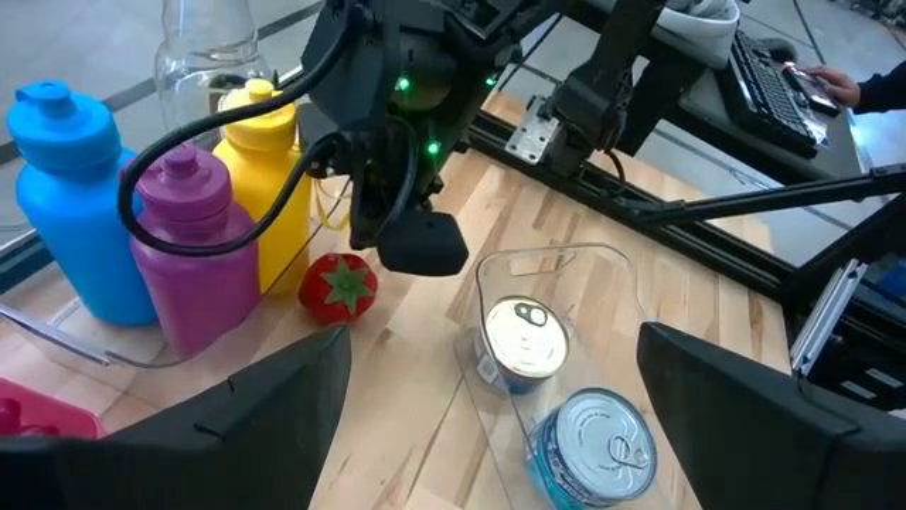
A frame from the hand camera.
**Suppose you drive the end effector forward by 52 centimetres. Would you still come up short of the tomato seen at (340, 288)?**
no

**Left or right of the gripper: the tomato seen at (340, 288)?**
left

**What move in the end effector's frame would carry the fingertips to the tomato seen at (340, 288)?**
left by 10.9 centimetres, down by 10.0 centimetres, forward by 25.9 centimetres

